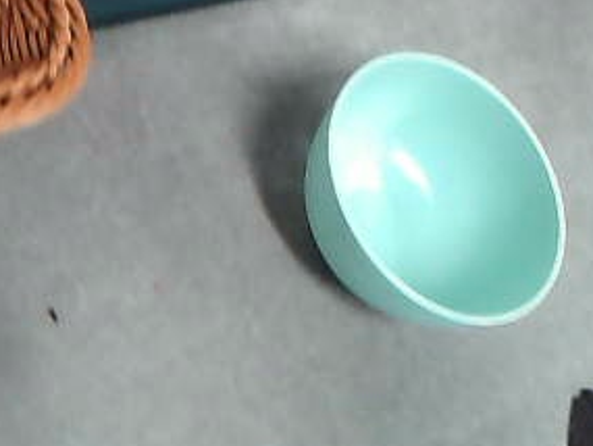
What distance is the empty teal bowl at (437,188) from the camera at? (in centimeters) The depth is 45.1 cm.
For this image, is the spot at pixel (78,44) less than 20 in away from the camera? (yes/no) yes
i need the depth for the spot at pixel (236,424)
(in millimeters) It's about 366 mm away.
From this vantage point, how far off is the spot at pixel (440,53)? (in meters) I'd say 0.501 m.
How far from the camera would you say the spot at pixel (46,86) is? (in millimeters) About 305 mm.
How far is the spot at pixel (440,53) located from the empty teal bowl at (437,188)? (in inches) roughly 3.5 in
